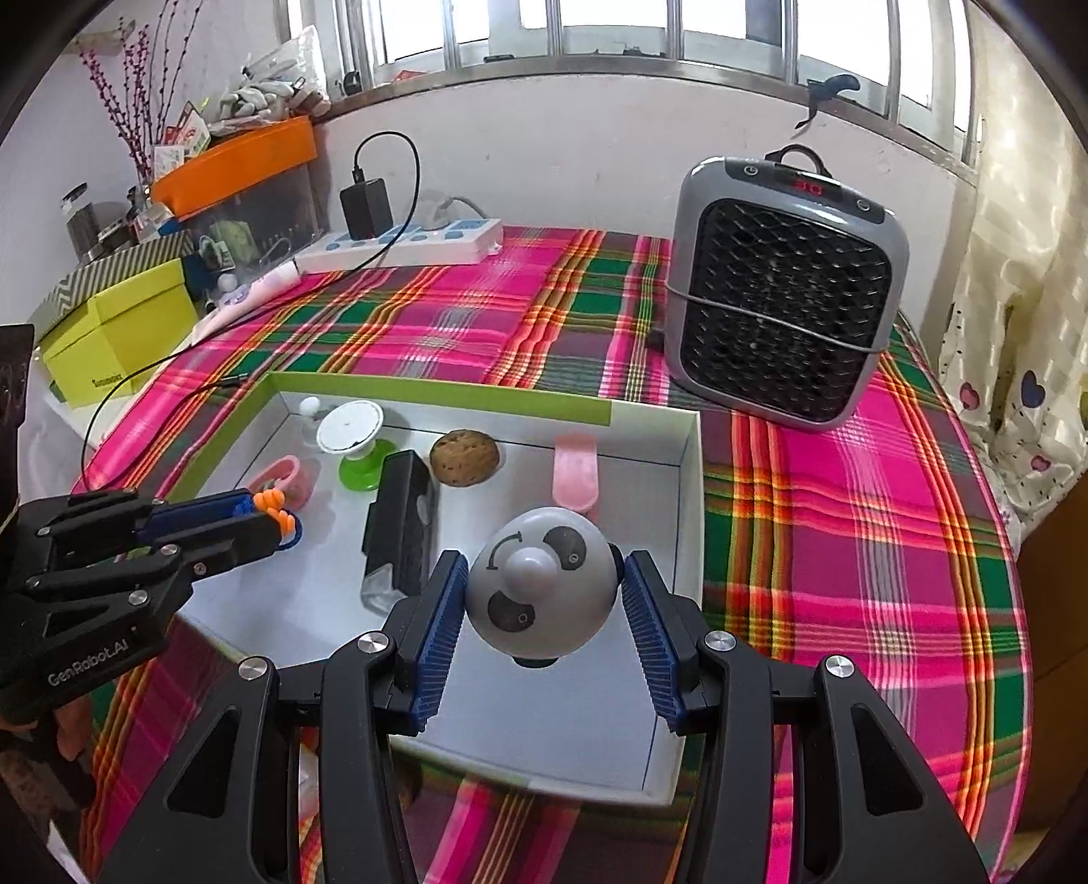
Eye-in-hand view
For the panda-faced gadget at (542, 581), the width is 4.4 centimetres.
The plaid cloth at (859, 541) has a depth from the camera of 15.6 centimetres.
The distance from the camera to the grey heater at (787, 271) is 14.6 centimetres.
The panda-faced gadget at (542, 581) appears at a camera distance of 10.3 centimetres.
